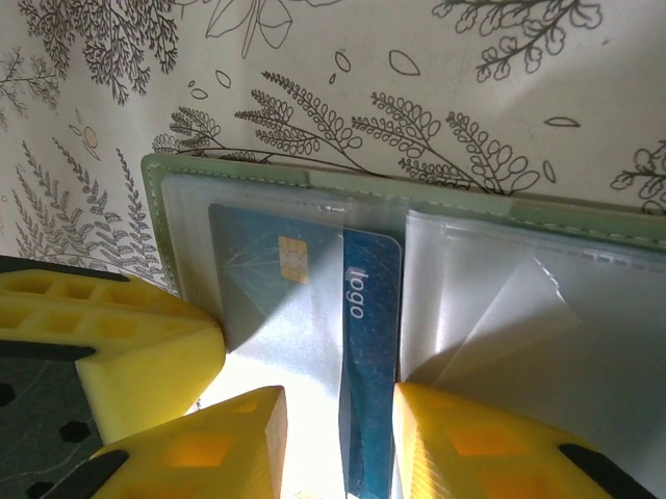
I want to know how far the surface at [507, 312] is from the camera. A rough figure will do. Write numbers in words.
Eight centimetres.
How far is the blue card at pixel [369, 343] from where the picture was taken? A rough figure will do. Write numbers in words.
Ten centimetres.
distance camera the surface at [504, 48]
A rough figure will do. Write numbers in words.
Seven centimetres.
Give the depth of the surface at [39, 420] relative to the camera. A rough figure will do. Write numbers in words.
Nine centimetres.
